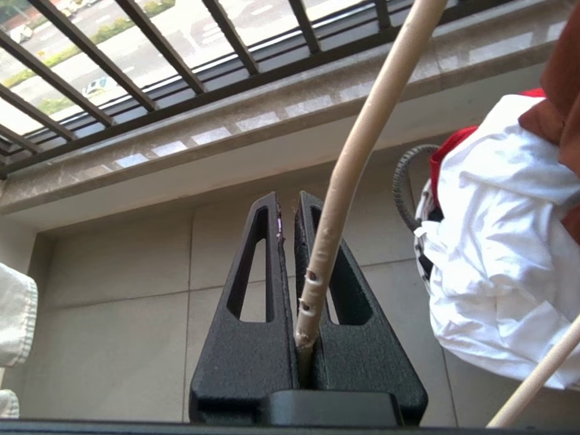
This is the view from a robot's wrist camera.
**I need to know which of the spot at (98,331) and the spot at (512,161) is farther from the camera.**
The spot at (98,331).

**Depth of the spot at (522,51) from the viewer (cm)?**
71.8 cm.

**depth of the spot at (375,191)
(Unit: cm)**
105.4 cm.

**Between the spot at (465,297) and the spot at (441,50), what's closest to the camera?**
The spot at (465,297).

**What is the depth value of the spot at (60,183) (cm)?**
104.5 cm.

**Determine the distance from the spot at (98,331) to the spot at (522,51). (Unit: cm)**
123.6 cm.

